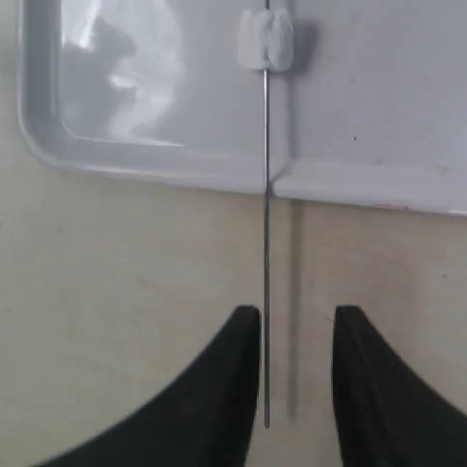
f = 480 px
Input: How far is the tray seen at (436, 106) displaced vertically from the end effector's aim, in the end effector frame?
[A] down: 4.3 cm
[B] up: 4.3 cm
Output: [B] up: 4.3 cm
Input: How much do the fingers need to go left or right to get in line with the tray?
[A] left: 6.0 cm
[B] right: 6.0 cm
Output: [B] right: 6.0 cm
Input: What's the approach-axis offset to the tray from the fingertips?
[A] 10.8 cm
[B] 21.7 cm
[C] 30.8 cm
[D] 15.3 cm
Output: [A] 10.8 cm
